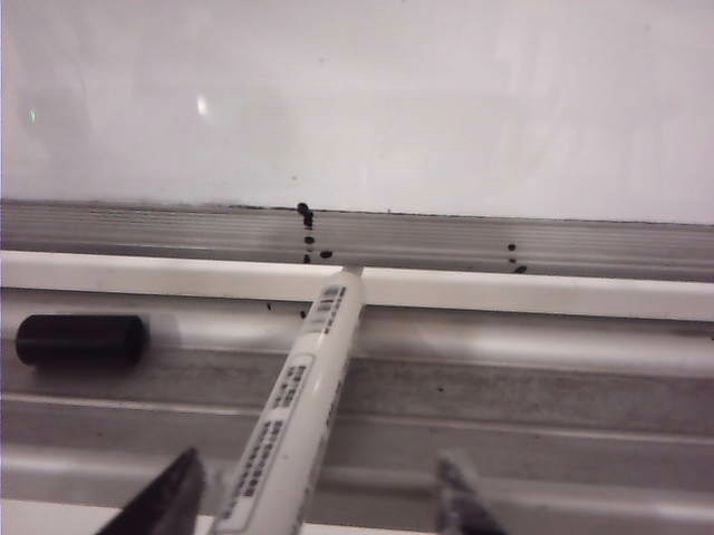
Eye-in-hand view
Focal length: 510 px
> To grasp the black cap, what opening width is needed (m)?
Approximately 0.013 meters.
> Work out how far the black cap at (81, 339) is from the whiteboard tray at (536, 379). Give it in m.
Approximately 0.131 meters.
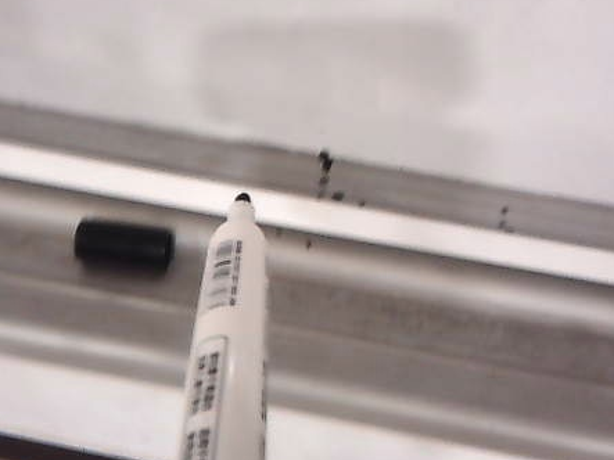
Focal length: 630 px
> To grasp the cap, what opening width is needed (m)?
Approximately 0.019 meters.
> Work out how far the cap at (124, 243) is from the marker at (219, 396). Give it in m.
Approximately 0.124 meters.
